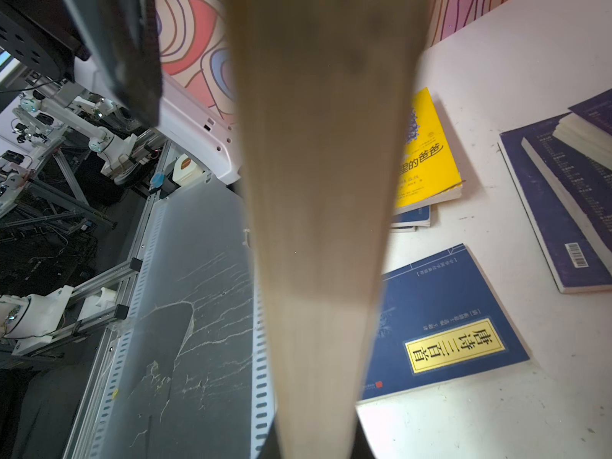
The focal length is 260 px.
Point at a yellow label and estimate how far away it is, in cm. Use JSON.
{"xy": [452, 346], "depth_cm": 28.6}
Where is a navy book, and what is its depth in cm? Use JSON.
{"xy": [580, 271], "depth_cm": 25.4}
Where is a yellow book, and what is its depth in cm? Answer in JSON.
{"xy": [429, 185], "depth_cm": 34.8}
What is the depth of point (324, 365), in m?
0.041
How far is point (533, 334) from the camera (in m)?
0.260
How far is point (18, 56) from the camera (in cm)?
25.6
